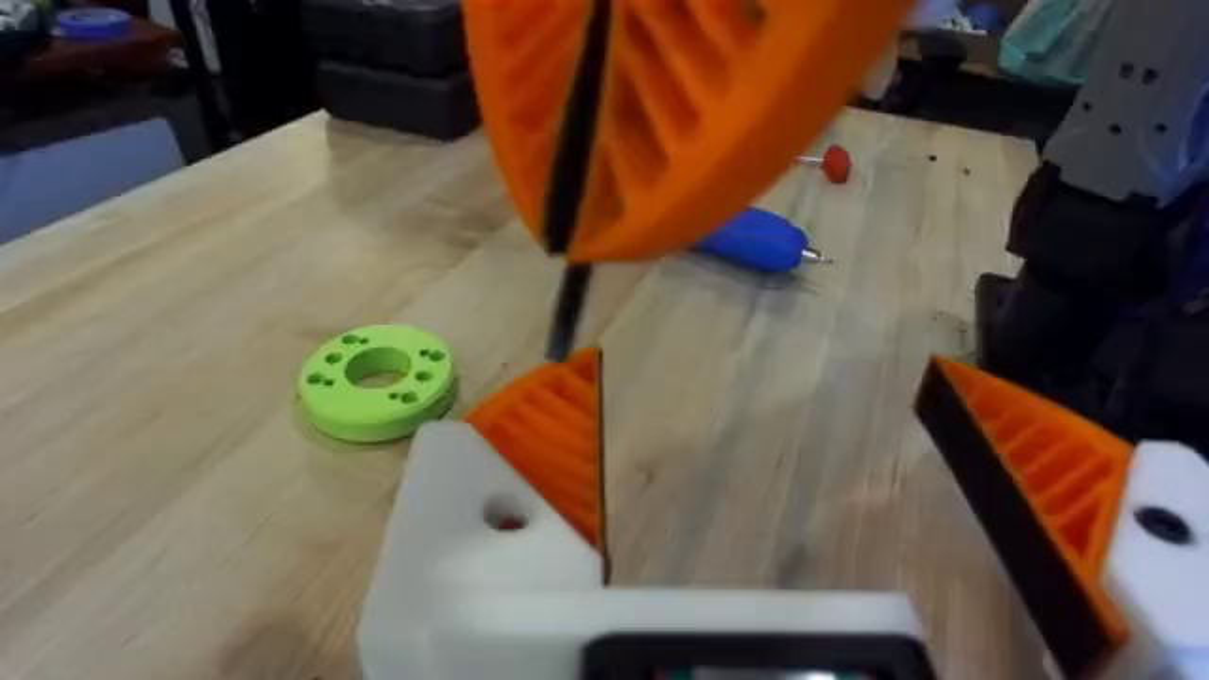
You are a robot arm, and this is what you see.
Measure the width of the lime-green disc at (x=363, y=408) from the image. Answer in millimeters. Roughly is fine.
85mm
